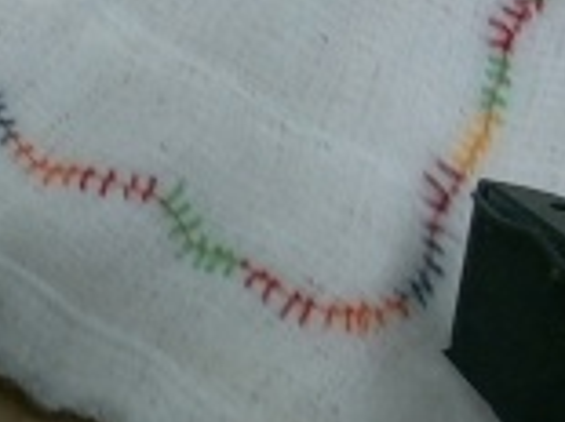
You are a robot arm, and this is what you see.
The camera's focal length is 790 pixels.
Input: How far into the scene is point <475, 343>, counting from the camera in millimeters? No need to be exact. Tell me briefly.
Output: About 99 millimetres.
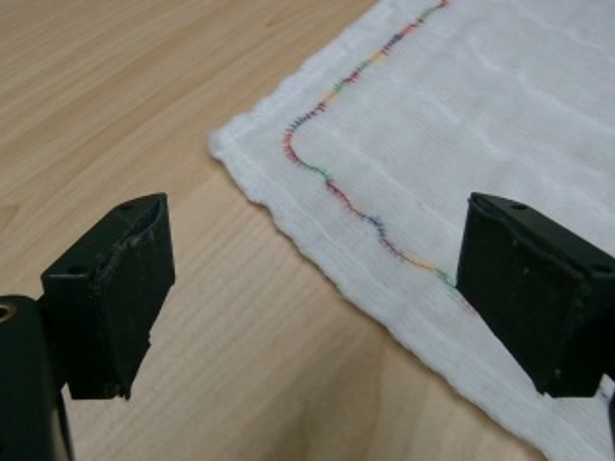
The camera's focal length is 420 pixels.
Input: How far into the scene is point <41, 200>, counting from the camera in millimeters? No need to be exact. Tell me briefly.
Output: About 187 millimetres.
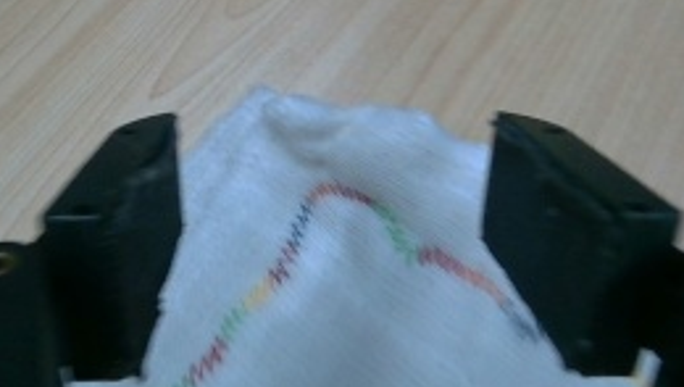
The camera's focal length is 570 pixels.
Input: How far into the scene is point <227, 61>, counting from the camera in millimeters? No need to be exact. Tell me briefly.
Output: About 185 millimetres.
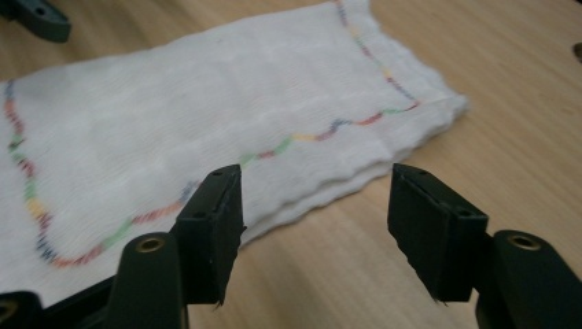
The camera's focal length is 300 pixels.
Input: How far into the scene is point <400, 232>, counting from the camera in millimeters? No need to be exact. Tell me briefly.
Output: About 90 millimetres.
